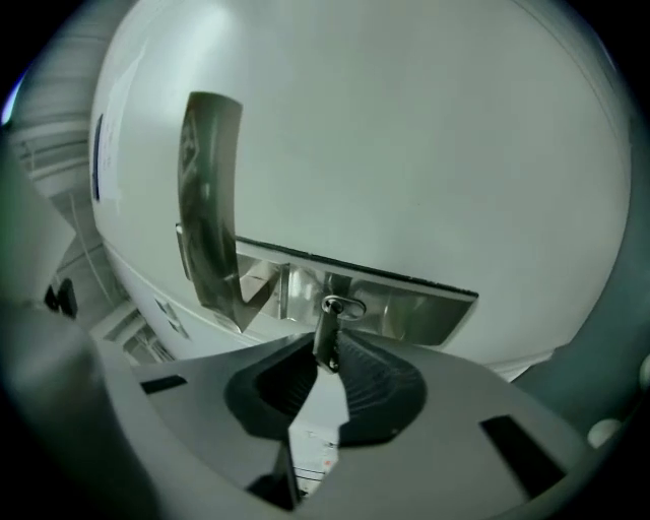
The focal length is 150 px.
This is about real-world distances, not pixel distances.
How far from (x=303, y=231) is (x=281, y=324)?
10.7 cm

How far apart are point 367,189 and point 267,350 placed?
124 mm

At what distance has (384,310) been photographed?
13.5 centimetres

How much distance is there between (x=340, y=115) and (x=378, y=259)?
0.117 m

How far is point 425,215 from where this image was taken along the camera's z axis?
10.5cm

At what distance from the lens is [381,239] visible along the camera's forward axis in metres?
0.119

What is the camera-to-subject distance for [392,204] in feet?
0.354

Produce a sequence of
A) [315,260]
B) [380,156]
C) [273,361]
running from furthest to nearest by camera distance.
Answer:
[315,260] → [380,156] → [273,361]

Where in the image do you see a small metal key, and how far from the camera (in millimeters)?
[327, 340], 102 millimeters

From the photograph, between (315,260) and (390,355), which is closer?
(390,355)

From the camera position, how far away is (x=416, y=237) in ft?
0.371

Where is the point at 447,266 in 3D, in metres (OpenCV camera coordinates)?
(0.109, 0.008, 0.115)

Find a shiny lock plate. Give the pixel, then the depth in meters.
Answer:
(407, 311), 0.130 meters

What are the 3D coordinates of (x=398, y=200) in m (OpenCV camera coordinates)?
(0.056, -0.043, 0.106)

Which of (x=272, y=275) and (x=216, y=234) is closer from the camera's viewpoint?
(x=216, y=234)

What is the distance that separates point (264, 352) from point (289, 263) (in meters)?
0.082

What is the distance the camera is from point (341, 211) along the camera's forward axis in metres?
0.117

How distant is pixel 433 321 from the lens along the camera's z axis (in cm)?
13.0

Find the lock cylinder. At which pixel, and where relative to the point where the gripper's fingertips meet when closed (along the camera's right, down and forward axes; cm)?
(343, 305), offset (2.5, -0.9, 3.1)

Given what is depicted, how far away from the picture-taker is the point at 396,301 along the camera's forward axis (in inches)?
5.04

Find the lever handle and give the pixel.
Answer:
(208, 203)
